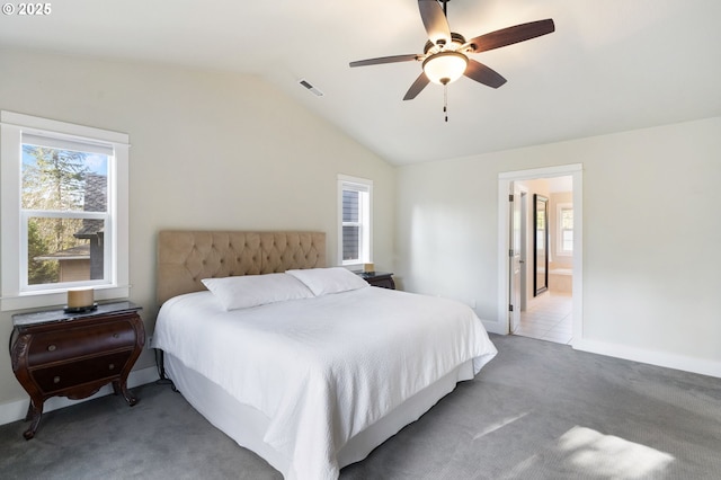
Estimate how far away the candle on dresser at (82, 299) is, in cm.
252.9
